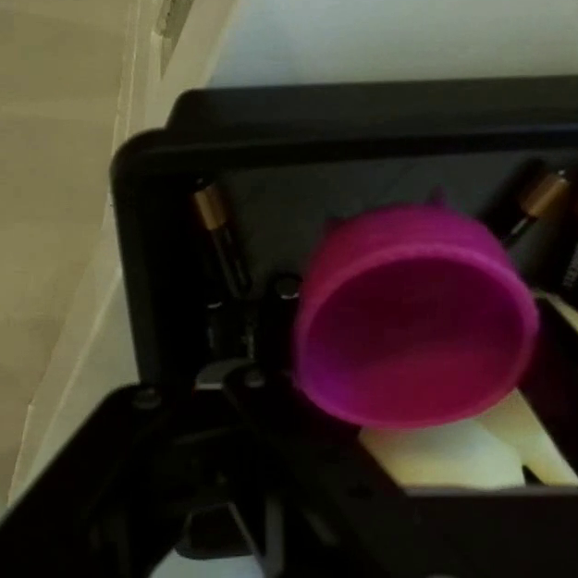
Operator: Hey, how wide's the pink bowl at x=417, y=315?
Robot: 5.4 cm
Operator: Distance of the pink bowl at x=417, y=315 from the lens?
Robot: I'd estimate 17.3 cm.
